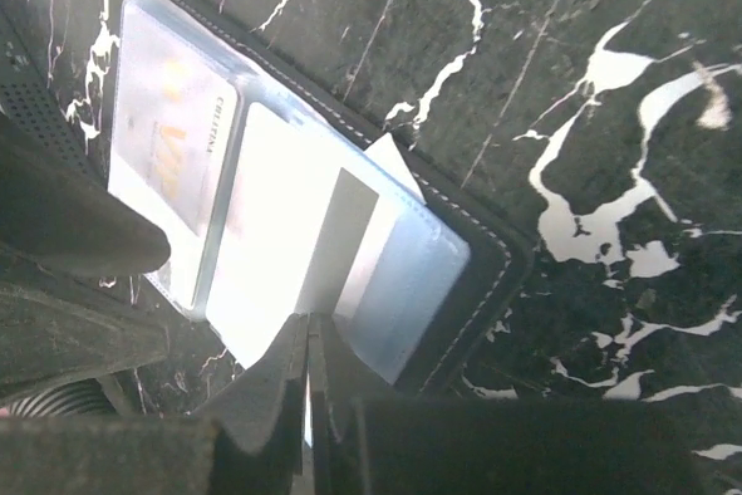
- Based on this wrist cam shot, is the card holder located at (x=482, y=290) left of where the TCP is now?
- No.
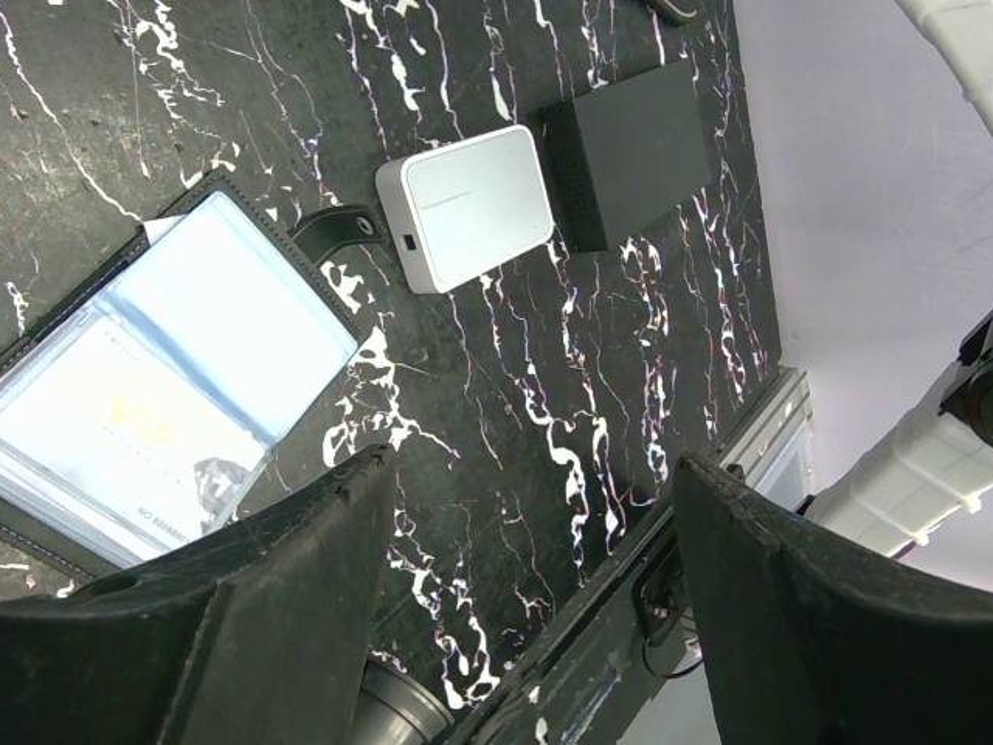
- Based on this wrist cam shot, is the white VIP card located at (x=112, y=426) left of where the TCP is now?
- Yes.
